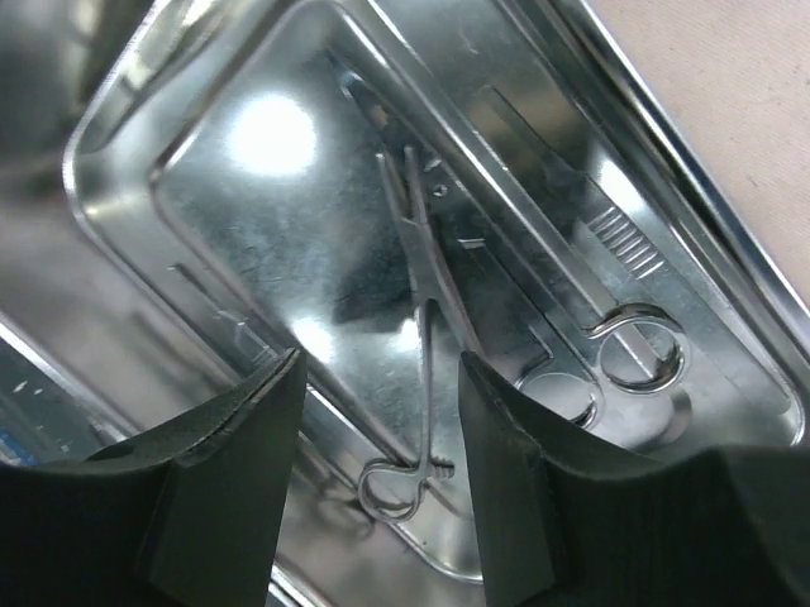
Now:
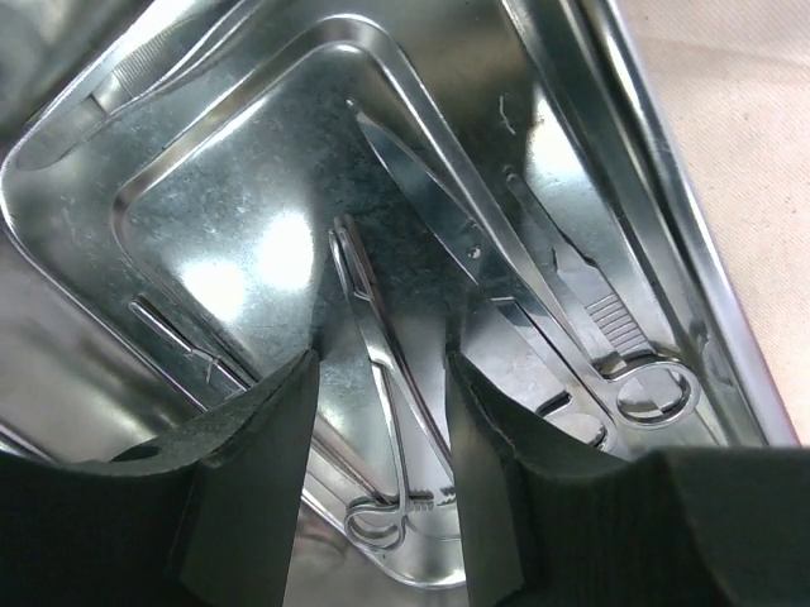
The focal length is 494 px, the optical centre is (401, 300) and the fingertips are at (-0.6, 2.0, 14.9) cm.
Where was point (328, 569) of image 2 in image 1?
[355, 539]
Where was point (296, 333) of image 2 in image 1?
[306, 284]
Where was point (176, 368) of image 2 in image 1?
[211, 332]
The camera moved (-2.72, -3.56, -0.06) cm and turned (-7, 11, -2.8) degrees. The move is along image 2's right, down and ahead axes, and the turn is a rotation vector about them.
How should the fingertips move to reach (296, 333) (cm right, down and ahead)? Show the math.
Same point in image 1: (306, 284)
Lens distortion: small
Corrected for the turn = (306, 284) rotated by (7, -11, 2.8) degrees = (203, 213)
Disparity in y = 213 - 333 = -120 px
Pixels from centre = 213 - 300 = -87 px
Depth = (focal length * move down - pixels from centre * move ahead) / disparity = (494 * (-3.56) - (-87) * (-0.06)) / (-120) = (-1758.64 - 5.22) / (-120) = -1763.86 / (-120) = 14.7 cm
Right of the camera = (x - centre x) * depth / focal length = (296 - 401) * 14.7 / 494 = -3.1 cm
Down from the camera = (y - centre y) * depth / focal length = (333 - 300) * 14.7 / 494 = 1.0 cm
From the fingertips = (right, down, depth) - fingertips = (-3.1, 1.0, 14.7) - (-0.6, 2.0, 14.9) = (-2.5, -1.0, -0.2) cm
If I closed now, would that point be between the fingertips? maybe
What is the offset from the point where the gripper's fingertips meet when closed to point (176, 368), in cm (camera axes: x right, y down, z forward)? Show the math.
Same point in image 1: (211, 332)
Lens distortion: small
Corrected for the turn = (211, 332) rotated by (7, -11, 2.8) degrees = (92, 259)
Disparity in y = 259 - 368 = -109 px
Pixels from centre = 259 - 300 = -41 px
Depth = (focal length * move down - pixels from centre * move ahead) / disparity = (494 * (-3.56) - (-41) * (-0.06)) / (-109) = (-1758.64 - 2.46) / (-109) = -1761.1 / (-109) = 16.2 cm
Right of the camera = (x - centre x) * depth / focal length = (176 - 401) * 16.2 / 494 = -7.4 cm
Down from the camera = (y - centre y) * depth / focal length = (368 - 300) * 16.2 / 494 = 2.2 cm
From the fingertips = (right, down, depth) - fingertips = (-7.4, 2.2, 16.2) - (-0.6, 2.0, 14.9) = (-6.8, 0.2, 1.3) cm
If I closed now, would that point be between the fingertips? no
